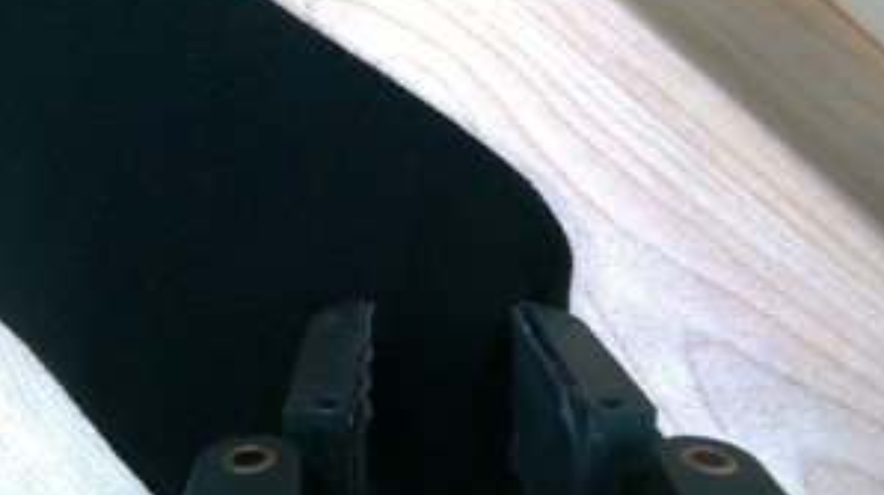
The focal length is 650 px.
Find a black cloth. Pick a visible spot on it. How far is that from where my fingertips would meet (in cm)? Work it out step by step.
Where the fingertips would meet: at (438, 351), depth ~ 11.2 cm
Black cloth: at (167, 176), depth ~ 10.7 cm
Forward = object depth - fingertip depth = 10.7 - 11.2 = -0.5 cm
Right of the fingertips ~ -4.5 cm
Down from the fingertips ~ -2.9 cm
Distance = sqrt(forward**2 + right**2 + down**2) = sqrt((-0.5)**2 + (-4.5)**2 + (-2.9)**2) = 5.4 cm
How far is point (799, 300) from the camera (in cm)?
11.4
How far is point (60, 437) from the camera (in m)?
0.123
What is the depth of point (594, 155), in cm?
12.0
